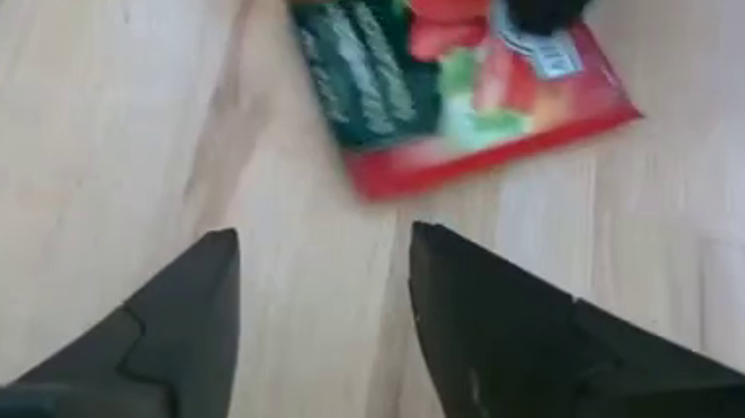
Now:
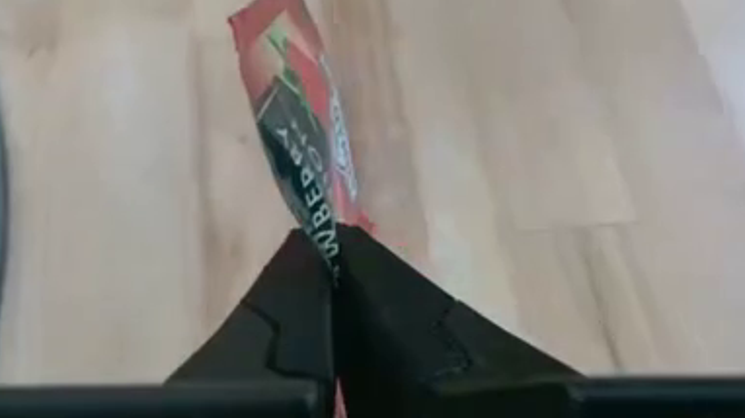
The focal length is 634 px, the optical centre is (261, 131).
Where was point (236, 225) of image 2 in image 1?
[265, 85]
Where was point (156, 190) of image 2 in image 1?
[180, 14]
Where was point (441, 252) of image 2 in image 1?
[513, 207]
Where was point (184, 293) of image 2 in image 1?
[171, 145]
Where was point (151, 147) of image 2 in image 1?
out of view
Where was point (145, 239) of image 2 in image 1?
[146, 65]
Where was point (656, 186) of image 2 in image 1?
out of view
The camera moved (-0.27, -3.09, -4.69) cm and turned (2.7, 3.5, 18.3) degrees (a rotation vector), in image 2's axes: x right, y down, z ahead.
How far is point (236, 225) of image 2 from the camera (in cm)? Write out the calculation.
Match in image 1: (265, 85)
Lens distortion: small
Corrected for the turn = (265, 85) rotated by (-2.7, -3.5, -18.3) degrees = (217, 122)
Disparity in y = 122 - 225 = -103 px
Pixels from centre = 122 - 131 = -9 px
Depth = (focal length × move down - pixels from centre × move ahead) / disparity = (634 × (-3.09) - (-9) × (-4.69)) / (-103) = (-1959.06 - 42.21) / (-103) = -2001.27 / (-103) = 19.4 cm
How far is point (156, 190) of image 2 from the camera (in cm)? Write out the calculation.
Match in image 1: (180, 14)
Lens distortion: small
Corrected for the turn = (180, 14) rotated by (-2.7, -3.5, -18.3) degrees = (113, 81)
Disparity in y = 81 - 190 = -109 px
Pixels from centre = 81 - 131 = -50 px
Depth = (focal length × move down - pixels from centre × move ahead) / disparity = (634 × (-3.09) - (-50) × (-4.69)) / (-109) = (-1959.06 - 234.5) / (-109) = -2193.56 / (-109) = 20.1 cm
